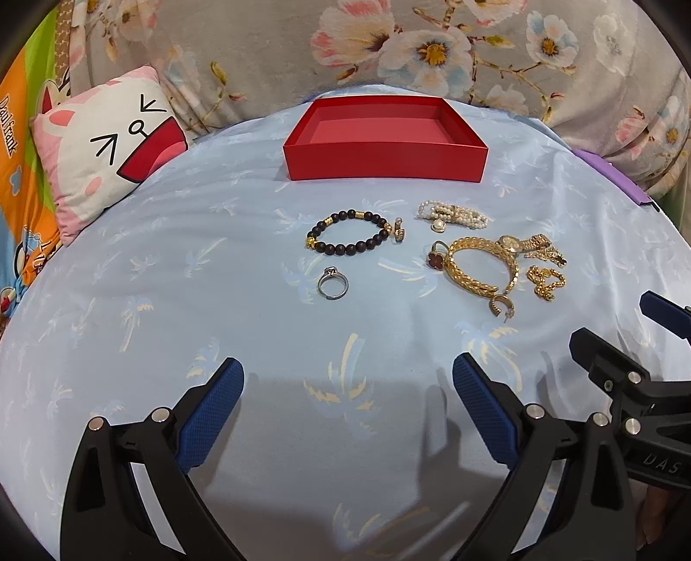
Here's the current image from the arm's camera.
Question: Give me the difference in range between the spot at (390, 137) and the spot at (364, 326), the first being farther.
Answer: around 8.7 inches

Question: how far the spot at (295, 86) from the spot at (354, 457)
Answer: around 25.7 inches

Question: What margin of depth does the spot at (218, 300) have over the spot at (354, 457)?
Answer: around 2.9 inches

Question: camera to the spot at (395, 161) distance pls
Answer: around 11.0 inches

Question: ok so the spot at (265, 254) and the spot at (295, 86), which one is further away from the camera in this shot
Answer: the spot at (295, 86)

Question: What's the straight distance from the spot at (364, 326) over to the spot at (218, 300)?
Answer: around 4.2 inches

